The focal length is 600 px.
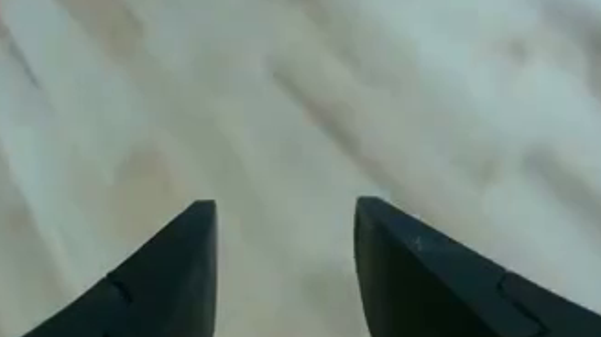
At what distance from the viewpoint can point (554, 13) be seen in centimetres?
38.5

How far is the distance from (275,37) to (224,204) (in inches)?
4.96

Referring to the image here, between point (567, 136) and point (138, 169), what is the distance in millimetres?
251

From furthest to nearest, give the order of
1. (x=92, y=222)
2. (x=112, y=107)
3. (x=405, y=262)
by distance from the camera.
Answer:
1. (x=112, y=107)
2. (x=92, y=222)
3. (x=405, y=262)

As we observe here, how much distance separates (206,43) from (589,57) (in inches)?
9.50

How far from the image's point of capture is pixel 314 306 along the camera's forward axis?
0.320 m

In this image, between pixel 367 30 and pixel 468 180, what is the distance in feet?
0.404

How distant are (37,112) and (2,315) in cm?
14.3

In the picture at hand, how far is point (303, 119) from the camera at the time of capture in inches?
14.70

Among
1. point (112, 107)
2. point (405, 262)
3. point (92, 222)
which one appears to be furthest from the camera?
point (112, 107)

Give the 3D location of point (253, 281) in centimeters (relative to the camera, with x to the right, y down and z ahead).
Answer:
(-2.6, 6.1, 33.0)

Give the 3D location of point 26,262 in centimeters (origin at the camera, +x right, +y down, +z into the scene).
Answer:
(-16.6, 5.7, 35.3)

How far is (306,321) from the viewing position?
317 mm

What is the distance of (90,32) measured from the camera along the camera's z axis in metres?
0.435

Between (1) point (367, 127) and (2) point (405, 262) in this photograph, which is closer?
(2) point (405, 262)

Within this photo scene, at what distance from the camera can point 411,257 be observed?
0.085m

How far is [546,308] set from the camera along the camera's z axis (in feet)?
0.237

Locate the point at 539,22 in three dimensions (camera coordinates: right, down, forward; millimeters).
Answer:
(147, -91, 383)

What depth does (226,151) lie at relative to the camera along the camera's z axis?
1.217 feet

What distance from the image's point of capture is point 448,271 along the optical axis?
8.0 cm

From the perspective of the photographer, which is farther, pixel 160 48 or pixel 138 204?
pixel 160 48

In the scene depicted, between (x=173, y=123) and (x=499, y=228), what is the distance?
0.671 ft
